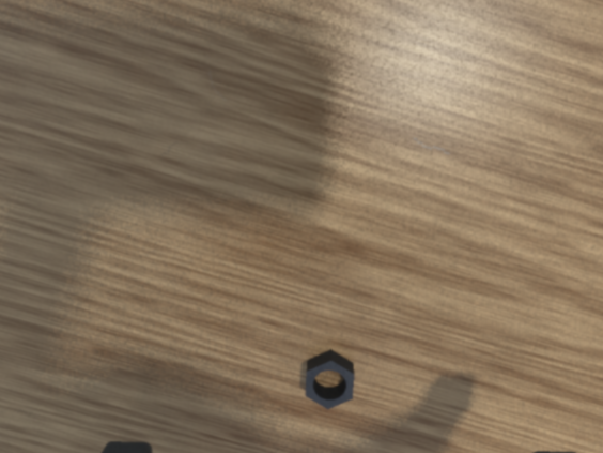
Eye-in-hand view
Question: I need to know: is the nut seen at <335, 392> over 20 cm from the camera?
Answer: nope

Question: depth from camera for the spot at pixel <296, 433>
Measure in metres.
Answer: Approximately 0.153 m.

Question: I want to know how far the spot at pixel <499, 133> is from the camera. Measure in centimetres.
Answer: 13.0 cm or so.

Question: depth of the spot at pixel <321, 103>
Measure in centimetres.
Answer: Looks like 13.0 cm.

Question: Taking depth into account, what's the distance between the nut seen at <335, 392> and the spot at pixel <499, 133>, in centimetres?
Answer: Straight line: 8.0 cm.

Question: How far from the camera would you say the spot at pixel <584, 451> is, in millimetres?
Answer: Roughly 151 mm from the viewpoint.

